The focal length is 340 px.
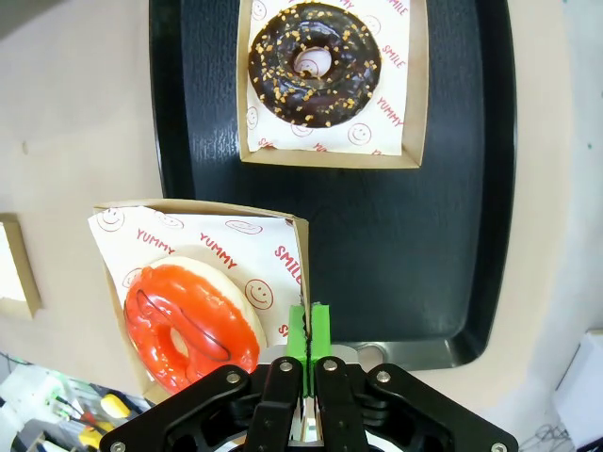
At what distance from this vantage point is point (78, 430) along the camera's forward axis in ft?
2.129

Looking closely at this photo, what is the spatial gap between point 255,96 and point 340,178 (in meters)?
0.093

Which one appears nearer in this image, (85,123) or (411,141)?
(411,141)

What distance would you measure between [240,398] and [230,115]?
0.753 ft

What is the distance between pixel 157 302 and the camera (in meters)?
0.139

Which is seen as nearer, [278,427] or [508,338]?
[278,427]

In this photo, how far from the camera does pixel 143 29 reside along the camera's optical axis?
0.248m

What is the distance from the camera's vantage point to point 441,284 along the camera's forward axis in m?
0.293

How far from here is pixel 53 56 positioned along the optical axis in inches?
10.20

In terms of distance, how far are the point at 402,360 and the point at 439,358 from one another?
0.122ft

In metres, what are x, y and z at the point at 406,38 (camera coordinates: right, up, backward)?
(0.075, 0.147, -0.220)

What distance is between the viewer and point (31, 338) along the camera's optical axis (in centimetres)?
40.8

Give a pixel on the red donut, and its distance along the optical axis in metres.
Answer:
(192, 325), 0.135 metres

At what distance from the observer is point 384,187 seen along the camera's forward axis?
0.270 meters

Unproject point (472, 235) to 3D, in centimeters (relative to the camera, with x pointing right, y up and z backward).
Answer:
(14.5, -0.2, -27.5)

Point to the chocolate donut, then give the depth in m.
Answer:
[314, 59], 0.225 m

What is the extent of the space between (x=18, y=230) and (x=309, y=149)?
393mm

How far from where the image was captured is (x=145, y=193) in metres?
0.301

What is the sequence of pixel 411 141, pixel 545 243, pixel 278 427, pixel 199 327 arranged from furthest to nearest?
pixel 545 243, pixel 411 141, pixel 199 327, pixel 278 427
